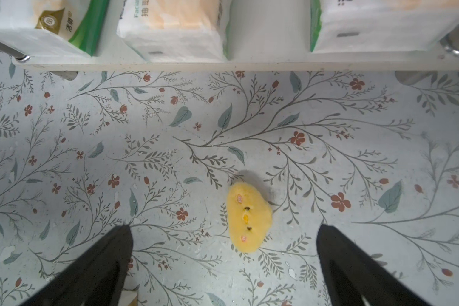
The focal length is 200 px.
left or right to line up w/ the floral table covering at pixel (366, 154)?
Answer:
Right.
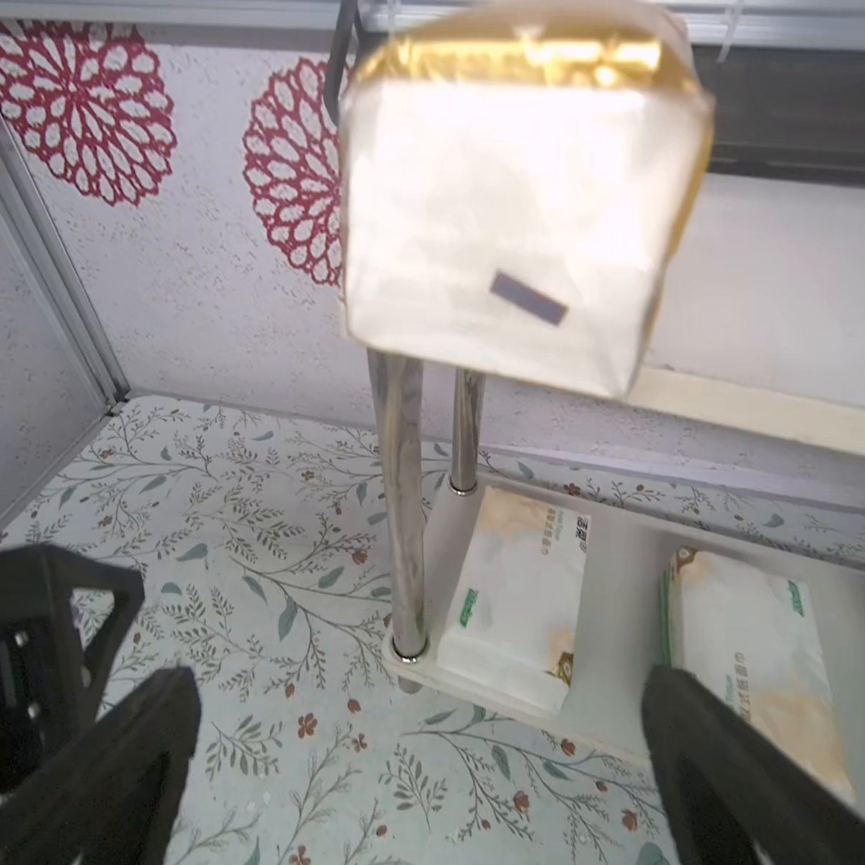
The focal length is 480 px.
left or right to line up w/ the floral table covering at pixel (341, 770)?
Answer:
Left.
